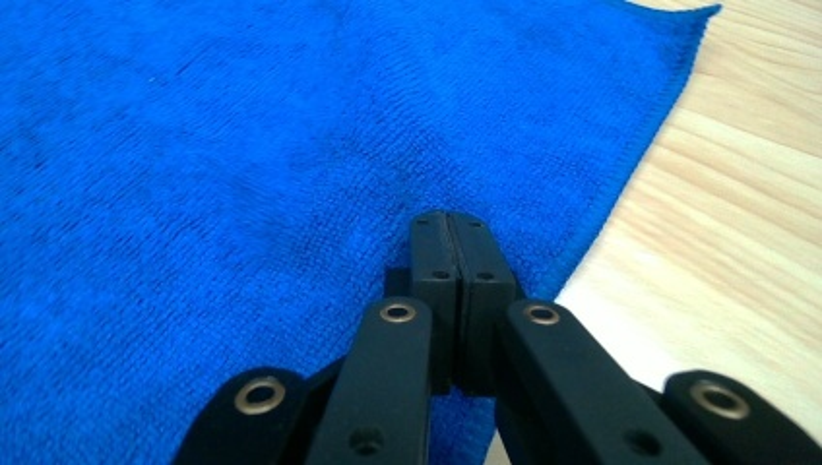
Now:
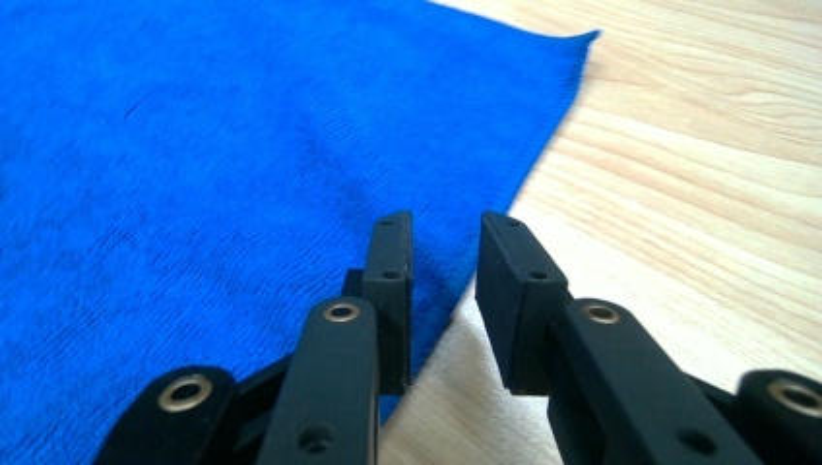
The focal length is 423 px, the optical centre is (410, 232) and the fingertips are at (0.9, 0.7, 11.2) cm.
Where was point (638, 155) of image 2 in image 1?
[712, 160]
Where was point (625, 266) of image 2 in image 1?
[695, 291]
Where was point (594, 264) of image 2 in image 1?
[660, 286]
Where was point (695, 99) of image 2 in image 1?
[775, 97]
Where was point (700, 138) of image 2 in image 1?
[781, 144]
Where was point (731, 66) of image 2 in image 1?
[814, 59]
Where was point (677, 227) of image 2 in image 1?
[754, 248]
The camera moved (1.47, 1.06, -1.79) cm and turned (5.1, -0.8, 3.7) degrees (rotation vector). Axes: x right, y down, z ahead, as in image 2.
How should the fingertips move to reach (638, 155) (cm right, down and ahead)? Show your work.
Match in image 1: (712, 160)
Lens distortion: small
Corrected for the turn = (712, 160) rotated by (-5.1, 0.8, -3.7) degrees = (713, 178)
Shift in x = 713 - 638 = 75 px
Pixels from centre = 713 - 410 = 303 px
Depth = (focal length · move right - pixels from centre · move ahead) / shift = (423 · 1.47 - 303 · (-1.79)) / 75 = (621.81 - (-542.37)) / 75 = 1164.18 / 75 = 15.5 cm
Right of the camera = (x - centre x) · depth / focal length = (638 - 410) · 15.5 / 423 = 8.4 cm
Down from the camera = (y - centre y) · depth / focal length = (155 - 232) · 15.5 / 423 = -2.8 cm
From the fingertips = (right, down, depth) - fingertips = (8.4, -2.8, 15.5) - (0.9, 0.7, 11.2) = (7.5, -3.5, 4.3) cm
Between the fingers? no
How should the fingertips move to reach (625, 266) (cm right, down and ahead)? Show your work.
Match in image 1: (695, 291)
Lens distortion: small
Corrected for the turn = (695, 291) rotated by (-5.1, 0.8, -3.7) degrees = (713, 311)
Shift in x = 713 - 625 = 88 px
Pixels from centre = 713 - 410 = 303 px
Depth = (focal length · move right - pixels from centre · move ahead) / shift = (423 · 1.47 - 303 · (-1.79)) / 88 = (621.81 - (-542.37)) / 88 = 1164.18 / 88 = 13.2 cm
Right of the camera = (x - centre x) · depth / focal length = (625 - 410) · 13.2 / 423 = 6.7 cm
Down from the camera = (y - centre y) · depth / focal length = (266 - 232) · 13.2 / 423 = 1.1 cm
From the fingertips = (right, down, depth) - fingertips = (6.7, 1.1, 13.2) - (0.9, 0.7, 11.2) = (5.8, 0.4, 2.0) cm
Between the fingers? no
